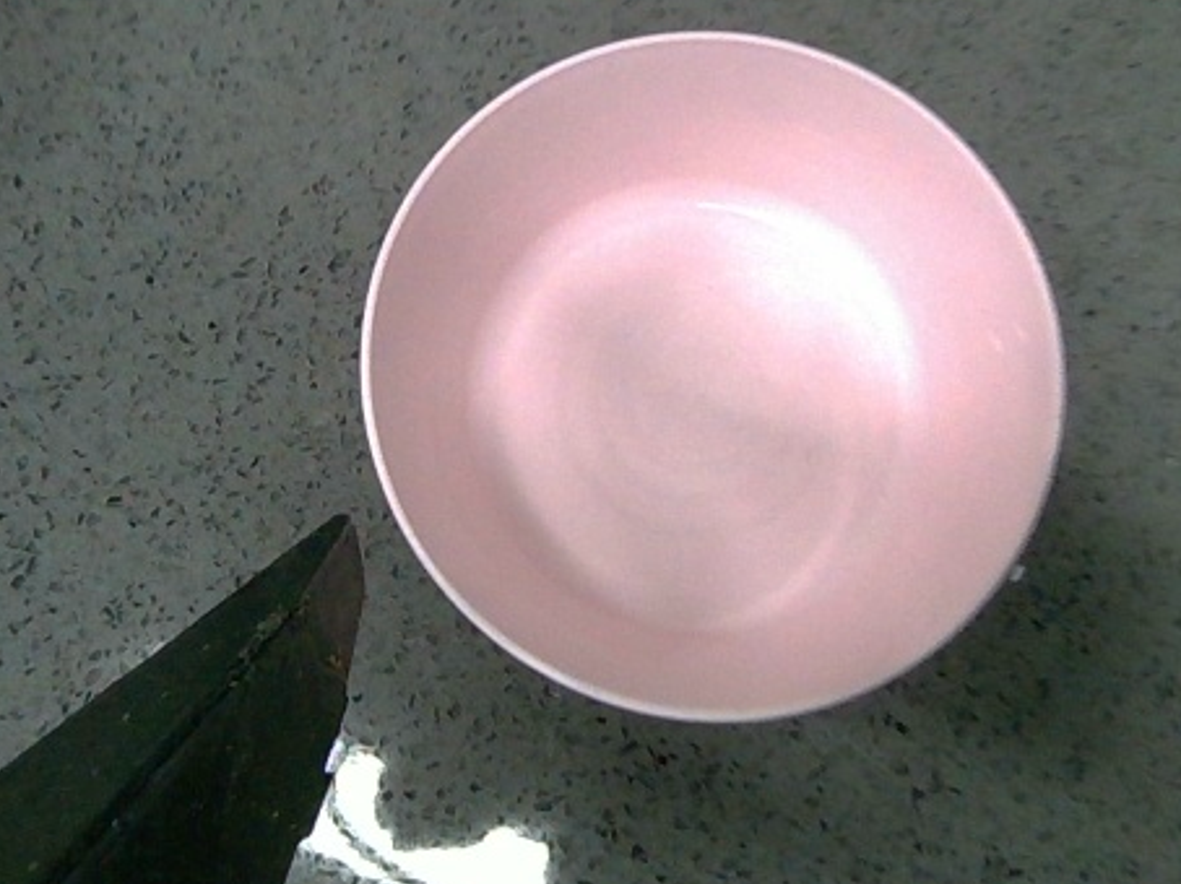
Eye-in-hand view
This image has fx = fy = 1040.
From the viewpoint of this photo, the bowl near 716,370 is 22 centimetres away.
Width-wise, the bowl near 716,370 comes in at 12 centimetres.
